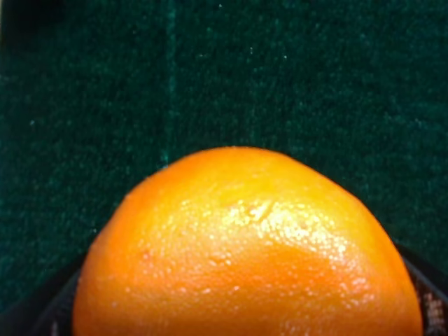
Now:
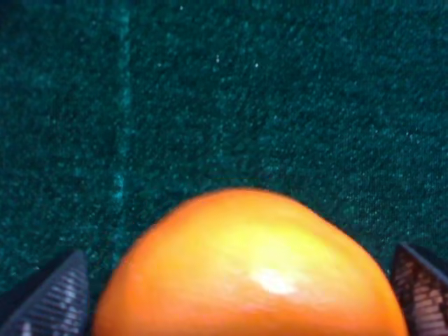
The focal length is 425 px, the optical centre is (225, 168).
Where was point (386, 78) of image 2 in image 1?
[399, 70]
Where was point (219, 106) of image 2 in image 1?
[252, 93]
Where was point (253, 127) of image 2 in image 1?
[281, 112]
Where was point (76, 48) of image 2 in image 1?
[129, 40]
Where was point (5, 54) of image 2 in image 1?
[68, 44]
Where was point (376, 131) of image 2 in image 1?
[390, 118]
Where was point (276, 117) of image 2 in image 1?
[301, 103]
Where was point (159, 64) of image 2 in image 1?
[201, 55]
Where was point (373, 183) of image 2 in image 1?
[386, 163]
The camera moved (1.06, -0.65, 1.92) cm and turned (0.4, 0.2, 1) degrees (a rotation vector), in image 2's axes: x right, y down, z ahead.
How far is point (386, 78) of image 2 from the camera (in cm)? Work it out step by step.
In image 1: (399, 70)
Lens distortion: small
Without the rotation = (399, 70) rotated by (-0.4, -0.2, -1) degrees = (395, 70)
Shift in x = 395 - 386 = 9 px, too small to triangulate
Estimated depth ≈ 14.2 cm
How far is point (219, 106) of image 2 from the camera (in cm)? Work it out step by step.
In image 1: (252, 93)
Lens distortion: small
Without the rotation = (252, 93) rotated by (-0.4, -0.2, -1) degrees = (249, 96)
Shift in x = 249 - 219 = 30 px
Pixels from centre = 249 - 225 = 24 px
Depth = (focal length · move right - pixels from centre · move ahead) / shift = (425 · 1.06 - 24 · 1.92) / 30 = (450.5 - 46.08) / 30 = 404.42 / 30 = 13.5 cm
